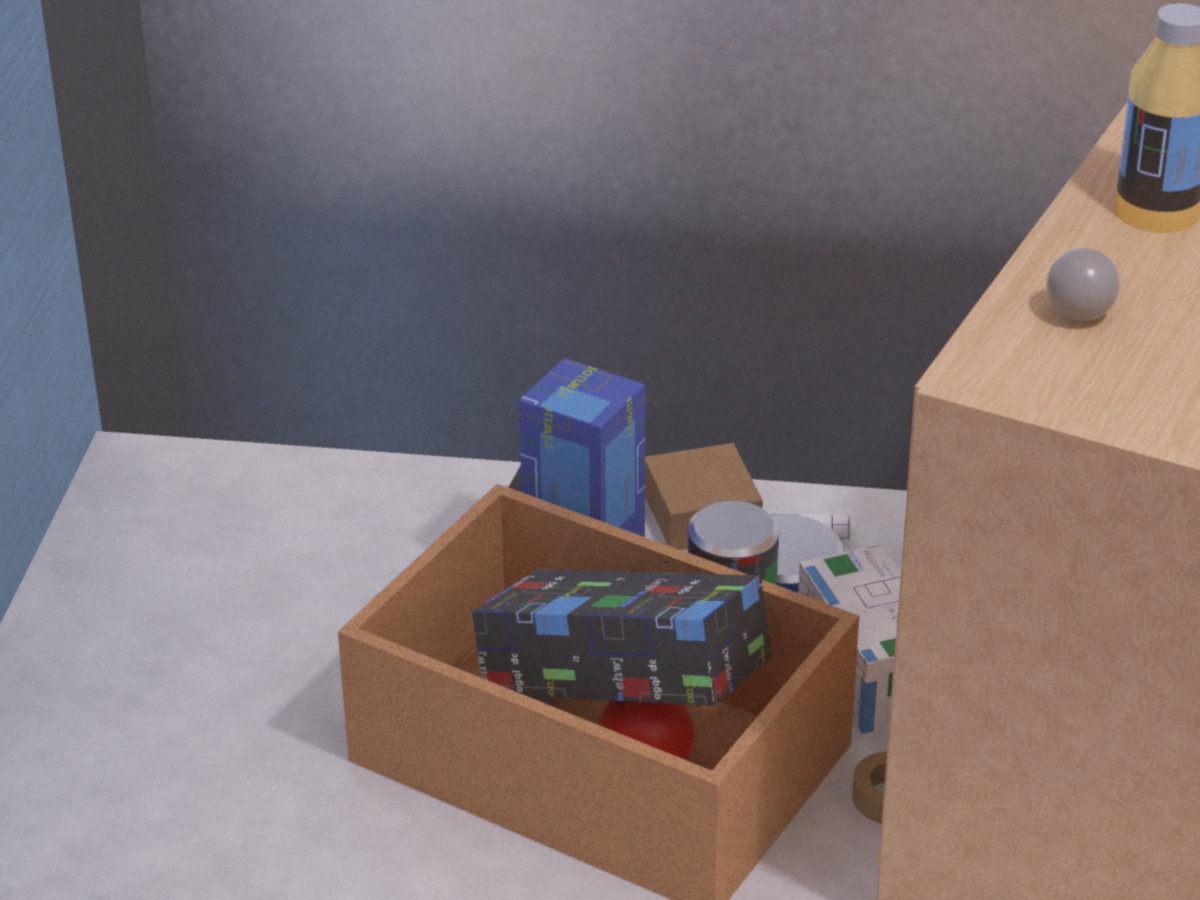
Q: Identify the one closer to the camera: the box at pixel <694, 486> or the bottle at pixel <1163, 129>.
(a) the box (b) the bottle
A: b
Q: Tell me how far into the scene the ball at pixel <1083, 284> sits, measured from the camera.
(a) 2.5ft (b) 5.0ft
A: b
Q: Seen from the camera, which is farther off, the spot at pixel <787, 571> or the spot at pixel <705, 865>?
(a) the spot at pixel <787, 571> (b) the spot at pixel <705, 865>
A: a
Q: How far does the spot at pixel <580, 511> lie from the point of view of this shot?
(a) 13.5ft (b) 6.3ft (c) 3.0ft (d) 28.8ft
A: b
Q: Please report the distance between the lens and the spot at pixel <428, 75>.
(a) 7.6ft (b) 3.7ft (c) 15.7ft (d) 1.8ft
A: a
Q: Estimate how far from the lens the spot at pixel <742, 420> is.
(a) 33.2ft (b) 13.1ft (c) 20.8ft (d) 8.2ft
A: d
